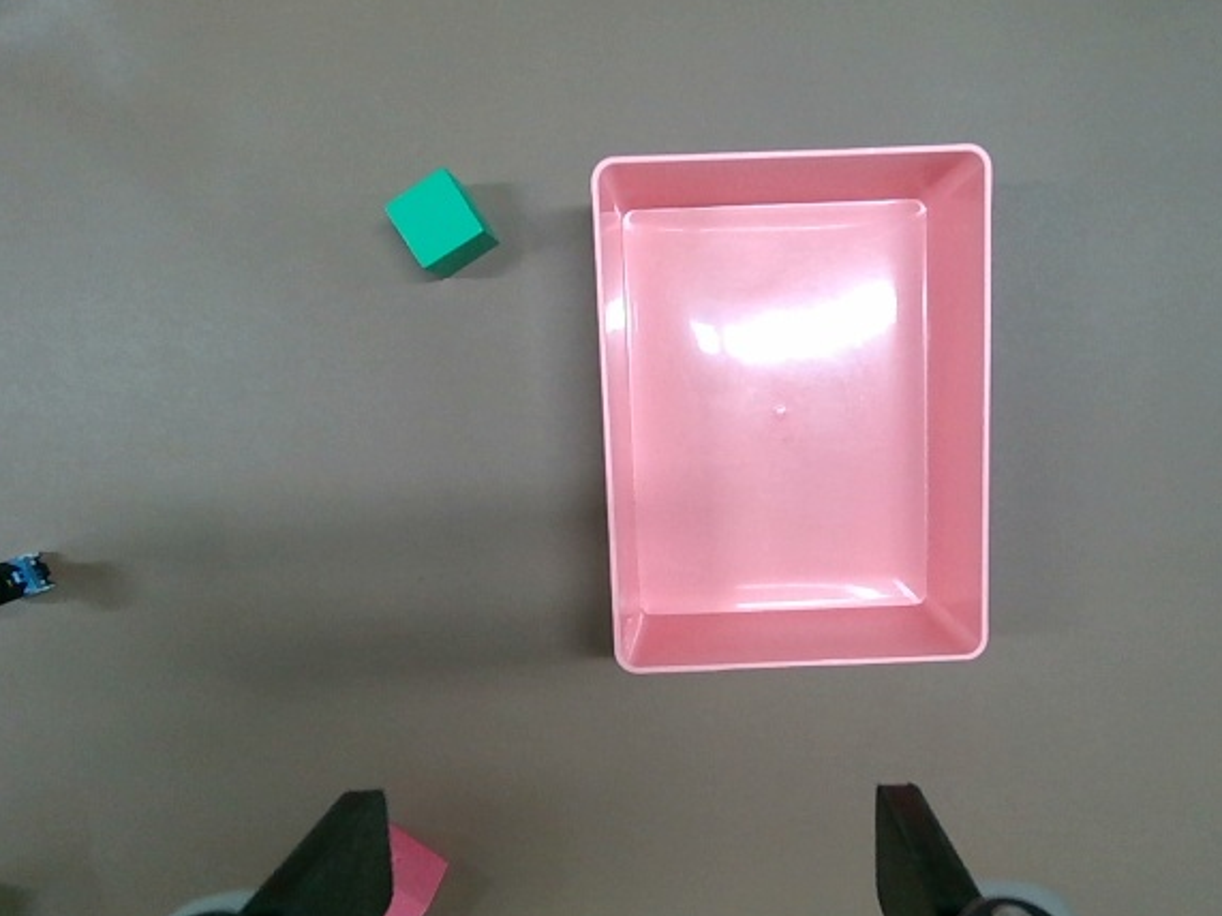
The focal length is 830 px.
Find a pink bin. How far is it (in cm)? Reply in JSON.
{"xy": [795, 300], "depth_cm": 59.8}
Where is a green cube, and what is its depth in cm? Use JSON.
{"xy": [433, 215], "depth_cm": 54.8}
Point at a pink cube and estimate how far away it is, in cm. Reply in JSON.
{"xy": [418, 869], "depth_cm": 64.5}
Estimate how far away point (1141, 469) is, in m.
0.614
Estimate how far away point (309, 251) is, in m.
0.595
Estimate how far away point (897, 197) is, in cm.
58.4
